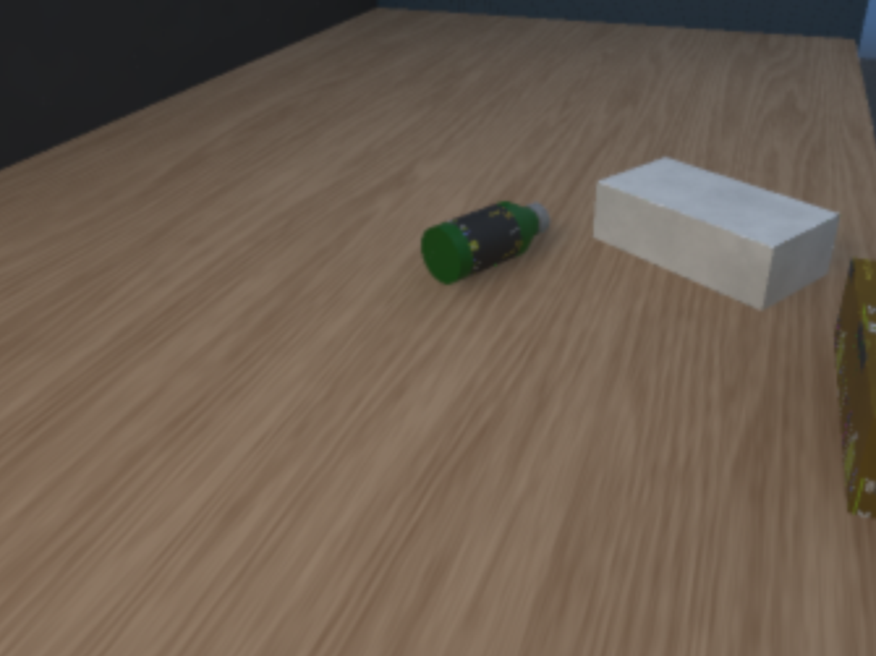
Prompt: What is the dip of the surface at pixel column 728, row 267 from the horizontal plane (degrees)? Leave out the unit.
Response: 90

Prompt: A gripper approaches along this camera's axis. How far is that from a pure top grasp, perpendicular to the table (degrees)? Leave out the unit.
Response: 59

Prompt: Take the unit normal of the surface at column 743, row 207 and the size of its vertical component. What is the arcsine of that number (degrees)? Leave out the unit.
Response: 90

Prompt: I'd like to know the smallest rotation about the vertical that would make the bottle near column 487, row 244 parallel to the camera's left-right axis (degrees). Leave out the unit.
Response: 40

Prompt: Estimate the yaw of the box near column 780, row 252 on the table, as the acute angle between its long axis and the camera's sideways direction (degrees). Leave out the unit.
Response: 51

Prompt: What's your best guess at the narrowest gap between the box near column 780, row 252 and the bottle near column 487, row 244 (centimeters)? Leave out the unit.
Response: 5

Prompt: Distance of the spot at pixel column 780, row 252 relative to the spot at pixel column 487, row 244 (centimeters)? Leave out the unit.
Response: 24

